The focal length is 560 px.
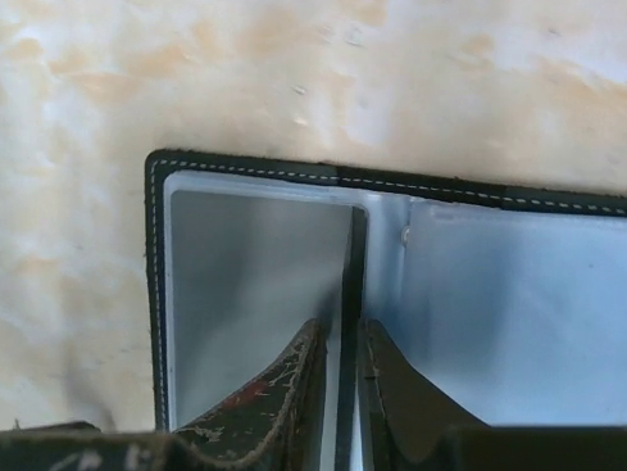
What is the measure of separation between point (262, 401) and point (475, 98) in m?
0.085

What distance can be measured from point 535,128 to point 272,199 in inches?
2.70

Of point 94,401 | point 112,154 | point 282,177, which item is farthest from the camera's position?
point 94,401

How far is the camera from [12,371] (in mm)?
214

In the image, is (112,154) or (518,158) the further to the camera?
(112,154)

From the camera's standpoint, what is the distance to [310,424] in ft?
0.334

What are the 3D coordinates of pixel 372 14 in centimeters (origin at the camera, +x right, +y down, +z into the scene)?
(1.4, -5.3, 13.5)

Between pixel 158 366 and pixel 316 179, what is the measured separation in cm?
8.2

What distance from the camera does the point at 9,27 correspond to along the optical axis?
0.585ft

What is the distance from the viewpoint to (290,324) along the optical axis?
0.156 metres

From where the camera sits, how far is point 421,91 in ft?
0.441

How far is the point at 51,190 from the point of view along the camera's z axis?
0.611 ft

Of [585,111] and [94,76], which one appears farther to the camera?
[94,76]

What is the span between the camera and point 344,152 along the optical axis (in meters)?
0.145

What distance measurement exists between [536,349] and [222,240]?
0.292ft

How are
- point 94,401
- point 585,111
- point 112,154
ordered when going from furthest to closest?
1. point 94,401
2. point 112,154
3. point 585,111

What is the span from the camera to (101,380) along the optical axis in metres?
0.197

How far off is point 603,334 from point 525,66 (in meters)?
0.066

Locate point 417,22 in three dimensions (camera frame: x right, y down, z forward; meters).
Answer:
(0.025, -0.050, 0.131)

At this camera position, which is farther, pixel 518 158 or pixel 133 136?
pixel 133 136

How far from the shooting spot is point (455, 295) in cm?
13.9

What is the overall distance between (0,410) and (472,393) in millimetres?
183

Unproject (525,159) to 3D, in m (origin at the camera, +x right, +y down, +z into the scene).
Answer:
(0.050, -0.018, 0.128)
